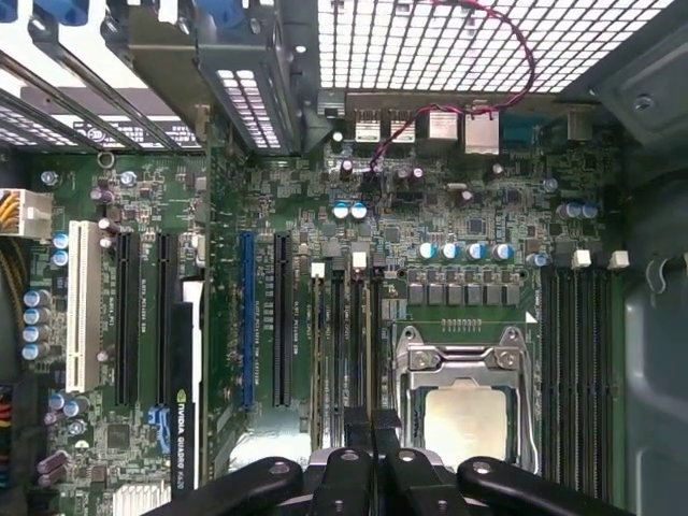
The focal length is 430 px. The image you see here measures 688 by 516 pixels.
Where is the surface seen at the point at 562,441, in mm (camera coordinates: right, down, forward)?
(119, 95, 227)

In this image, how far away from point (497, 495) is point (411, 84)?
16.2 centimetres

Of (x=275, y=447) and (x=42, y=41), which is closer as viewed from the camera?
(x=42, y=41)

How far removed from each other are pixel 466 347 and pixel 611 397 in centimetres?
8.4

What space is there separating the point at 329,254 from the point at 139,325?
4.27 inches

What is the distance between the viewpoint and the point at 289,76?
0.164 metres

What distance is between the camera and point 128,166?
228mm

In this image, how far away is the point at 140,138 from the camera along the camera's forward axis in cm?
20.8

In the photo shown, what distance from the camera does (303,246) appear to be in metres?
0.228

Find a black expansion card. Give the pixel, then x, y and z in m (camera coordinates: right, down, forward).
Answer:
[186,397], at (-0.058, 0.049, 0.157)

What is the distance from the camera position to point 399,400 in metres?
0.226

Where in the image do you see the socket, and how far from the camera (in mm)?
(464, 414), 222 mm

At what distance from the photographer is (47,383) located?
0.718 feet

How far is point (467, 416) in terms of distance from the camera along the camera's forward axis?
0.221 meters

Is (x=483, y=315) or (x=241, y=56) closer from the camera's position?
(x=241, y=56)

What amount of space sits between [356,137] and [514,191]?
0.303 feet

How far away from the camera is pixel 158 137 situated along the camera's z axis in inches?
8.10

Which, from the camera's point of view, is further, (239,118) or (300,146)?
(300,146)

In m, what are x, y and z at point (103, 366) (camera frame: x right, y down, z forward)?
(-0.126, 0.054, 0.224)
